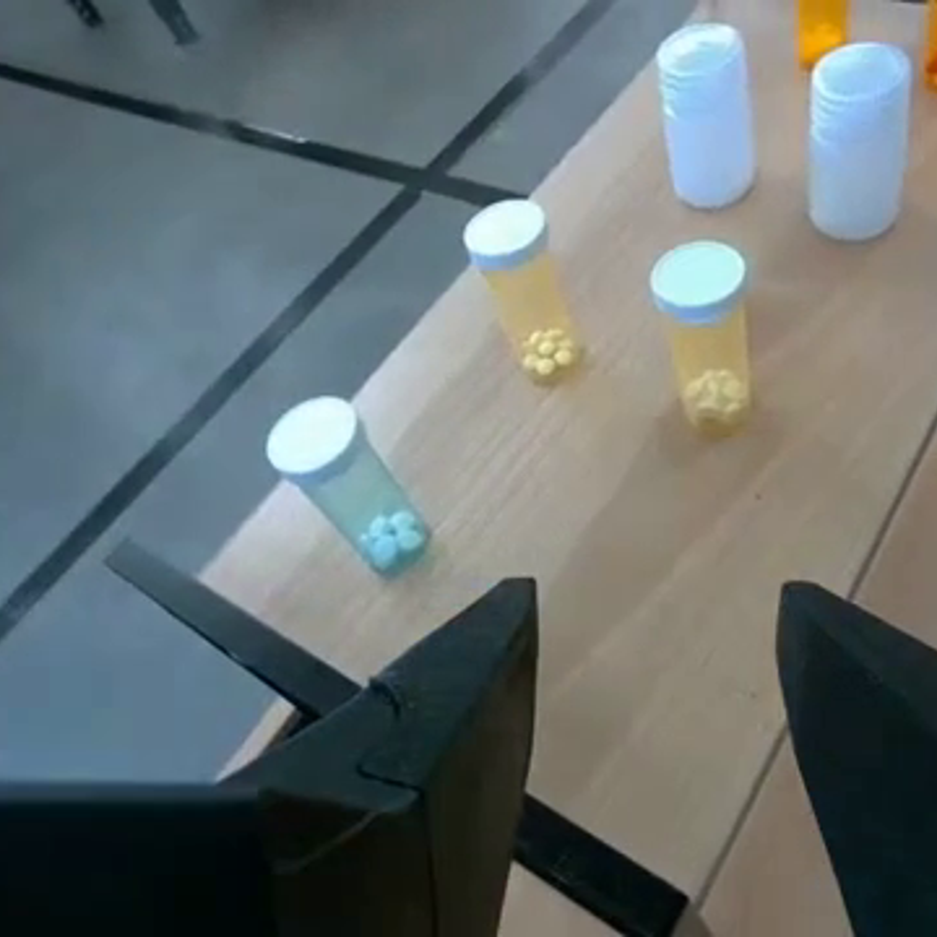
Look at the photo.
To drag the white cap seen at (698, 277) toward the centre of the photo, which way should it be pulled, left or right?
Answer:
left
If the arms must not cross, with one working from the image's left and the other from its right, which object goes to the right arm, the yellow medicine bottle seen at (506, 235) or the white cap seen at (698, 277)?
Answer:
the white cap
